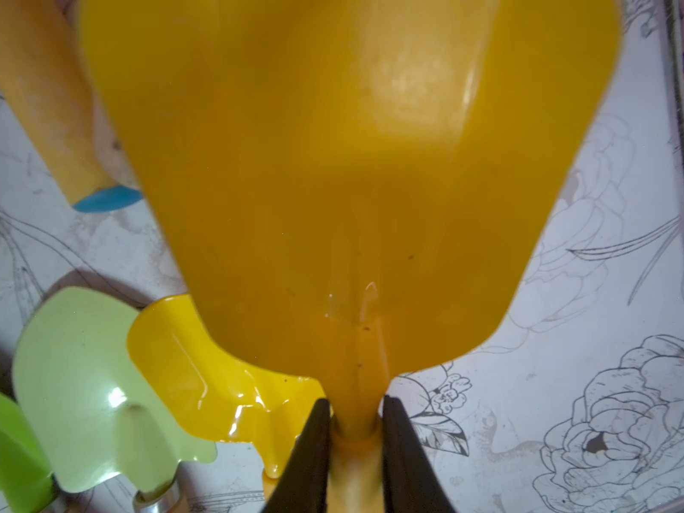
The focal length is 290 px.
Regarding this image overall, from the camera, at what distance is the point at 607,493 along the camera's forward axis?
0.182 metres

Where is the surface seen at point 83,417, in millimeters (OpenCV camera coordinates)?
(-120, 70, 143)

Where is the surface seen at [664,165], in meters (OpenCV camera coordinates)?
(0.141, -0.037, 0.117)

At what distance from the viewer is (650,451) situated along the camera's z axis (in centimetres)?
17.1

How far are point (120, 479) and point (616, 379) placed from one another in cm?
27.7

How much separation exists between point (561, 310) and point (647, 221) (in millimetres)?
52

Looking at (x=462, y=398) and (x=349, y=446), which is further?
(x=462, y=398)

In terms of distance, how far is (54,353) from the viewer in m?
0.130

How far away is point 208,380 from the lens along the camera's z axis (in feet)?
0.433

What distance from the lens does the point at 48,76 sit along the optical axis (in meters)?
0.085

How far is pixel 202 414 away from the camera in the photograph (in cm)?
13.7

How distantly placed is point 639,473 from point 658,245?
149 mm

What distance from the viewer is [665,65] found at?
106 mm

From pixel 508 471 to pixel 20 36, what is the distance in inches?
10.85

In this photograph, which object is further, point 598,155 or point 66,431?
point 66,431

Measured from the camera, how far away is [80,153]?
90 millimetres

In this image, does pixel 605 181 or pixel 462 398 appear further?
pixel 462 398

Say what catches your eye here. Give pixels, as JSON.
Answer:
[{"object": "yellow shovel", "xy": [343, 177]}]
